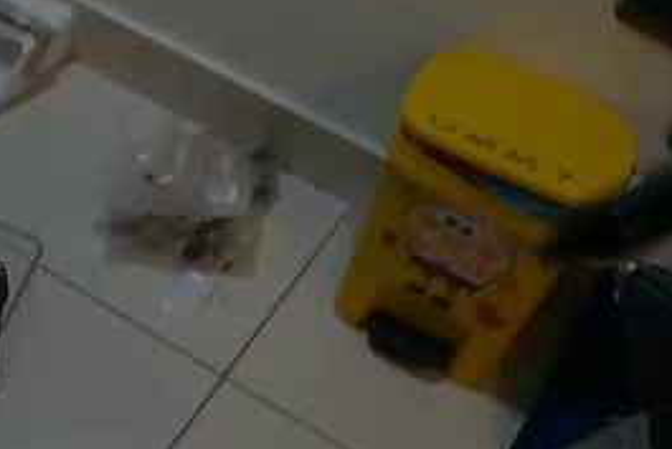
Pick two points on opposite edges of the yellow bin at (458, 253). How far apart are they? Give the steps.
Actual span ≈ 33.9 cm
Endpoints: (405, 361), (546, 77)
Apparent span = √((546 − 405)² + (361 − 77)²) = 317 px
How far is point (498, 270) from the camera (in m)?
1.031
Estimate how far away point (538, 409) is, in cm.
110.0
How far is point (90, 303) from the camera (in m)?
1.113
